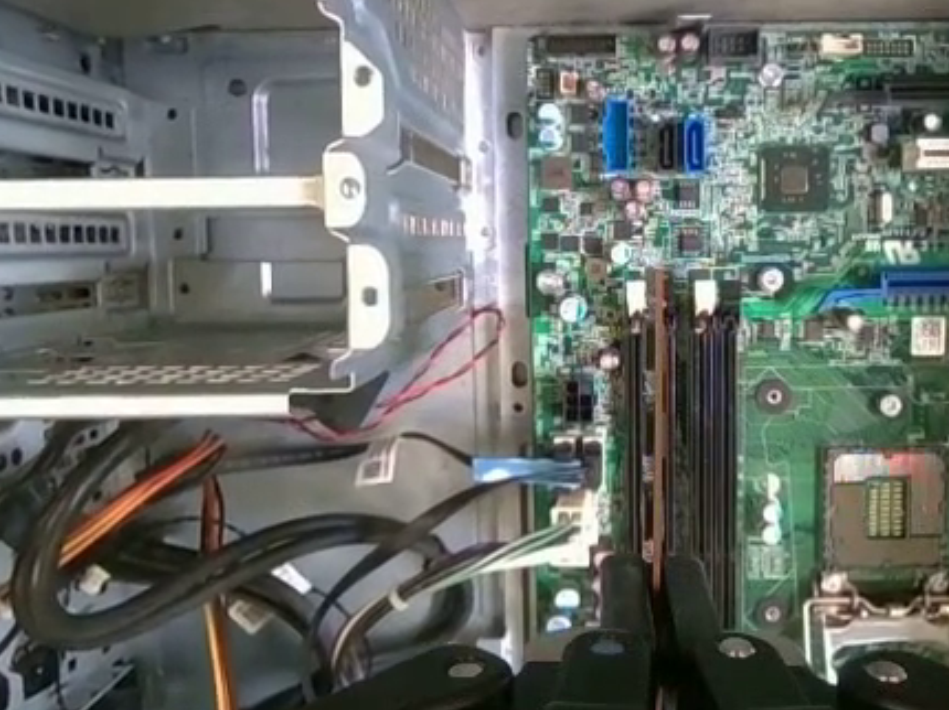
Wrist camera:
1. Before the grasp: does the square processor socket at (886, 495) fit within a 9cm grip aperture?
Yes
